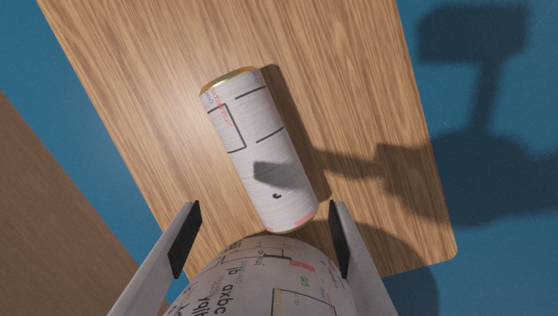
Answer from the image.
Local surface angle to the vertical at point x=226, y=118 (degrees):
72
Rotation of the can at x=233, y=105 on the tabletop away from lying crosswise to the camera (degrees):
66
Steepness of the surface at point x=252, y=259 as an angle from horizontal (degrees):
80
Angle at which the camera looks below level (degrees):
75
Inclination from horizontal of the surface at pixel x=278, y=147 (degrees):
41
